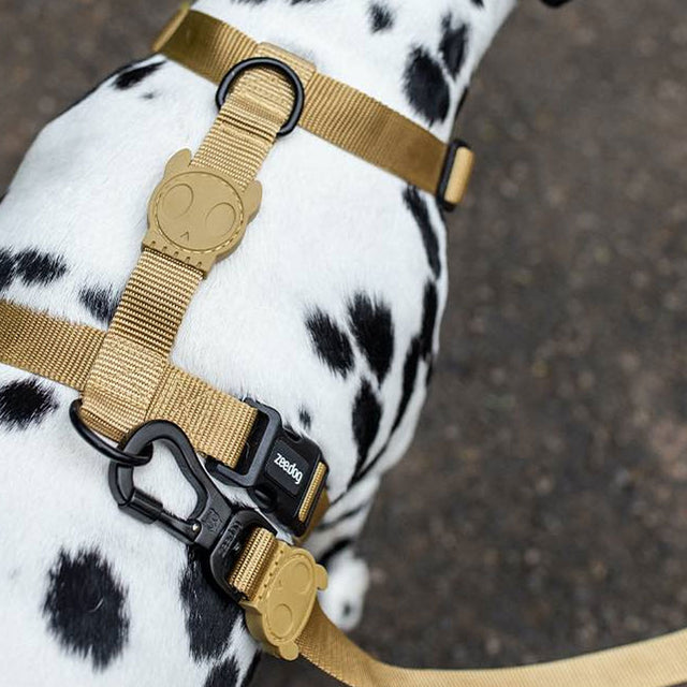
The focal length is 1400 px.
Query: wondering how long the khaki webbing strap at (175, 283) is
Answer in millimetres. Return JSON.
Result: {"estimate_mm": 161}
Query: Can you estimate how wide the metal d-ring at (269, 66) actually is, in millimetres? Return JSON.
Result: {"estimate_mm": 34}
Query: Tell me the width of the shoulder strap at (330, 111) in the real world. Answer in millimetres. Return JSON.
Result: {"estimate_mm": 25}
